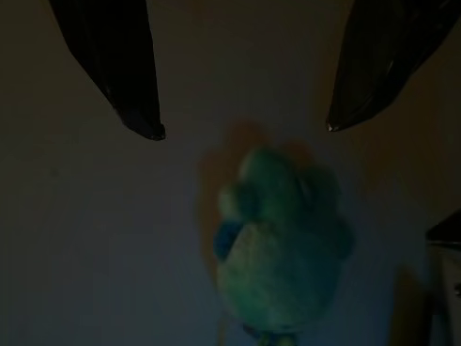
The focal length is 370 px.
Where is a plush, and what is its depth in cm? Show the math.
Position in the image: (274, 297)
Edge pixels: (276, 335), (291, 161)
Span in pixels = √((291 − 276)² + (335 − 161)²) = 175 px
True span ≈ 10.3 cm
Depth = focal length × true span / span in pixels = 370 × 10.3 / 175 = 21.8 cm
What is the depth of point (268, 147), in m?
0.250
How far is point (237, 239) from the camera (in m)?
0.211
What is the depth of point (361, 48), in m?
0.085
